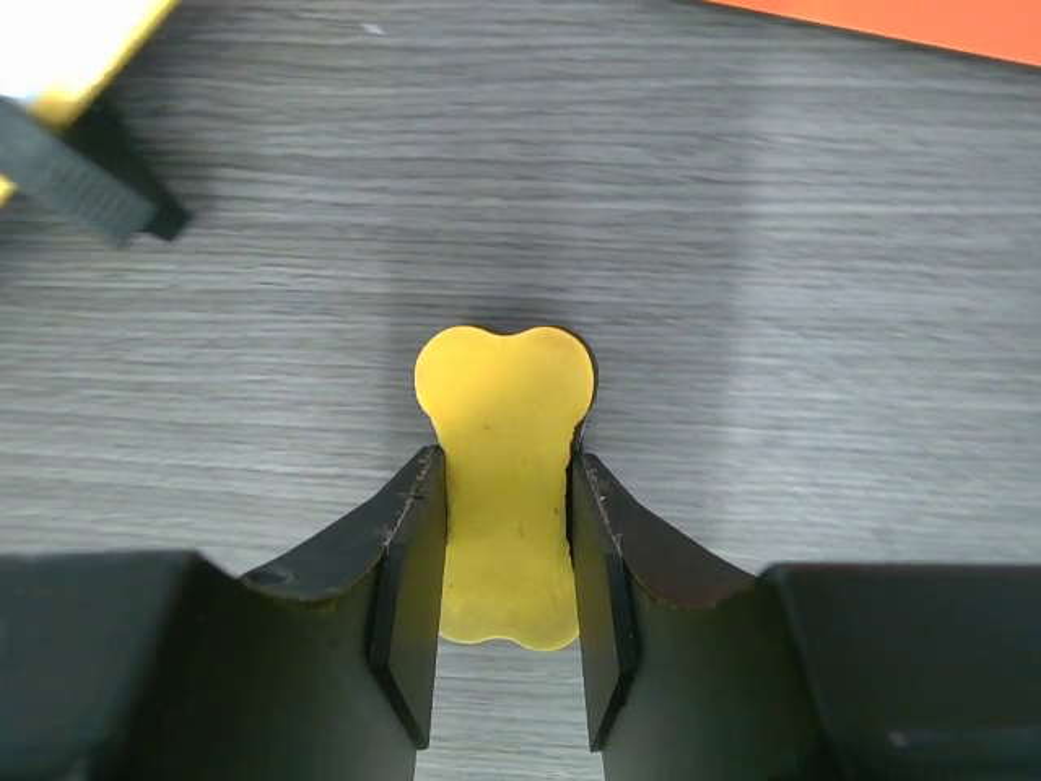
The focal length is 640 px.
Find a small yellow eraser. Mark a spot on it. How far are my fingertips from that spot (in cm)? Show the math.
Where the fingertips would meet: at (511, 466), depth: about 14.9 cm
Small yellow eraser: at (508, 399), depth: about 13.3 cm
Ahead = object depth - fingertip depth = 13.3 - 14.9 = -1.6 cm
Right of the fingertips: about 0.0 cm
Down from the fingertips: about -1.6 cm
Straight-line distance = sqrt(ahead^2 + right^2 + down^2) = sqrt((-1.6)^2 + 0.0^2 + (-1.6)^2) = 2.3 cm
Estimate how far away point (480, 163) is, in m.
0.147
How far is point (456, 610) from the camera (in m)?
0.140
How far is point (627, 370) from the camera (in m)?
0.152
